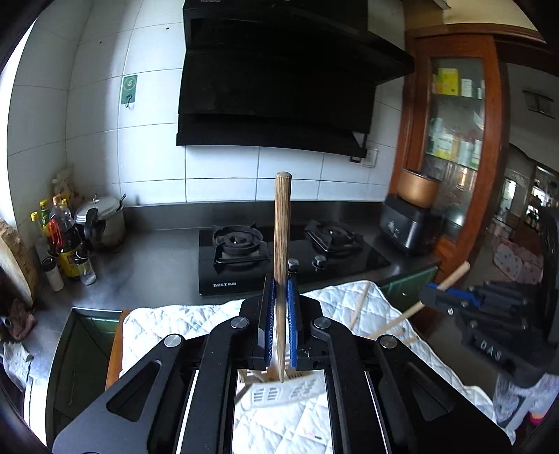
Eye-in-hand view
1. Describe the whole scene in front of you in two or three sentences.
Black gripper jaws hold an upright wooden stick above a white holder on a quilted white cloth. Behind it are a dark counter with a black gas stove, a range hood and white wall tiles, with bottles and a metal pot to the left. On the right, another black robotic gripper holds a light-coloured stick near a wooden cabinet with a glass door.
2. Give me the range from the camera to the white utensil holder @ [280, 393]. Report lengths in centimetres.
From the look of it, the white utensil holder @ [280, 393] is 25.9 cm from the camera.
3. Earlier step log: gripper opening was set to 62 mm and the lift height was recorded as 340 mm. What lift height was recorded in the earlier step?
340 mm
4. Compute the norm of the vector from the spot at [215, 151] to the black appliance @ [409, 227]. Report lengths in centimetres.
The black appliance @ [409, 227] lies at a distance from the spot at [215, 151] of about 92.5 cm.
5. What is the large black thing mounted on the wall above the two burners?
A range hood
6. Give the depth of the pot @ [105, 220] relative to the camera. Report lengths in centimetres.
Looking through the camera, the pot @ [105, 220] is about 60.9 cm away.
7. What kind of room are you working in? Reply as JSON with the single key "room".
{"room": "kitchen"}
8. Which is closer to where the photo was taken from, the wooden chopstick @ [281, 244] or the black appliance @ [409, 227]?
Looking at the wooden chopstick @ [281, 244] and the black appliance @ [409, 227], what sits nearer the lens is the wooden chopstick.
